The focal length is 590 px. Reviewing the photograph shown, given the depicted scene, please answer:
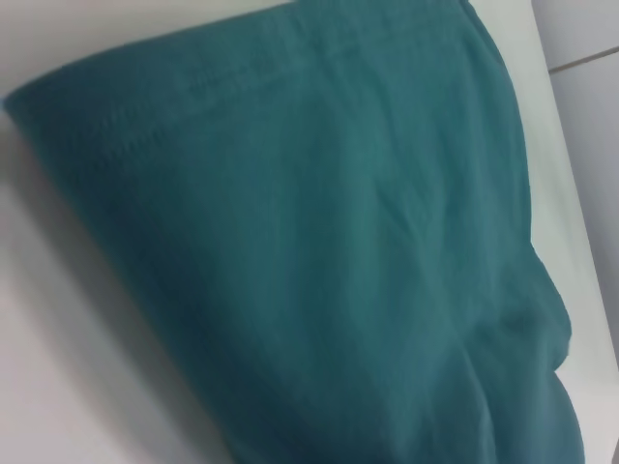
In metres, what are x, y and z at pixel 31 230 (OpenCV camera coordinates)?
(-0.064, -0.001, 0.140)

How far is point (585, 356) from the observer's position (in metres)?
0.540

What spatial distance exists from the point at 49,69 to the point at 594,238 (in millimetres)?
685

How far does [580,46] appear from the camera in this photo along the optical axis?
67.6cm

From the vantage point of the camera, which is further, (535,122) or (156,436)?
(535,122)

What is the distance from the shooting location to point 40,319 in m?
0.136

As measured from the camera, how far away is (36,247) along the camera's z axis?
0.458ft

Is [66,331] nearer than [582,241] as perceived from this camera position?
Yes

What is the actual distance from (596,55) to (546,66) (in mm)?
53

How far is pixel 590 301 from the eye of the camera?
1.978ft

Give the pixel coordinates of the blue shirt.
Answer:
(329, 252)

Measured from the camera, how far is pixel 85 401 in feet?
0.462

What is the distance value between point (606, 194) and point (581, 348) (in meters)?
0.235

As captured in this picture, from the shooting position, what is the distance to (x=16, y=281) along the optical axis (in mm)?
134

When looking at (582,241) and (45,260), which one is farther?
(582,241)

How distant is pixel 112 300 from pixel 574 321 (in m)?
0.482

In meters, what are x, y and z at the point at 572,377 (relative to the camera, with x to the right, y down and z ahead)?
(0.221, 0.117, 0.490)

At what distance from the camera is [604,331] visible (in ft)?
2.062
